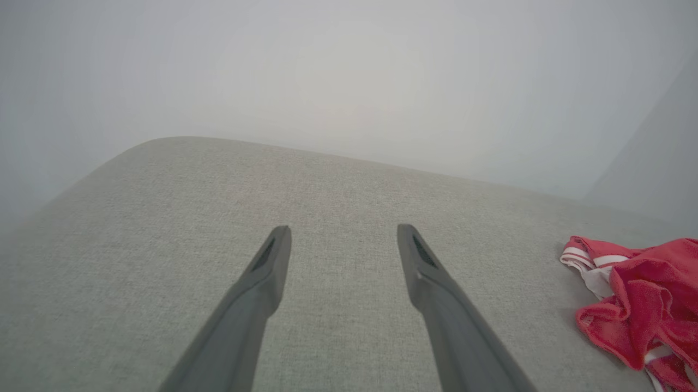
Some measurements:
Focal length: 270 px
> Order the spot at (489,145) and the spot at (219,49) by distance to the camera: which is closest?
the spot at (219,49)
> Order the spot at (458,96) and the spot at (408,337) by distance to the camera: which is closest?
the spot at (408,337)
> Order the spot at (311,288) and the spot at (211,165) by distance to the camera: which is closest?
the spot at (311,288)
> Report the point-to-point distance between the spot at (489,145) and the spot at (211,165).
roughly 56.6 cm
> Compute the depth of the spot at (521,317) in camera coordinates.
roughly 22.3 cm
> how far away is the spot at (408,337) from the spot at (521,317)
roughly 10.6 cm
